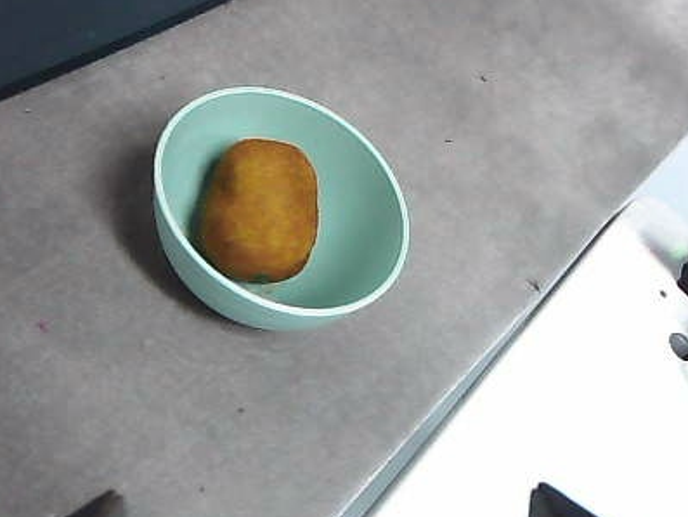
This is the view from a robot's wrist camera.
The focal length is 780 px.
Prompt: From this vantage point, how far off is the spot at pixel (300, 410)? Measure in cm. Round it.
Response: ~36 cm

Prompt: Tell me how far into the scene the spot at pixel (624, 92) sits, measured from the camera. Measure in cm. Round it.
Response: ~62 cm

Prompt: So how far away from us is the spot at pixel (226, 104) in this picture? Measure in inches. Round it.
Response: ~15 in

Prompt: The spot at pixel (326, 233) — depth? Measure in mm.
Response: ~404 mm

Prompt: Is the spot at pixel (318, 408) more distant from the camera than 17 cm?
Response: yes

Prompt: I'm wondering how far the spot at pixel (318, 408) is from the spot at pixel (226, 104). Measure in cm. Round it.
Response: ~15 cm

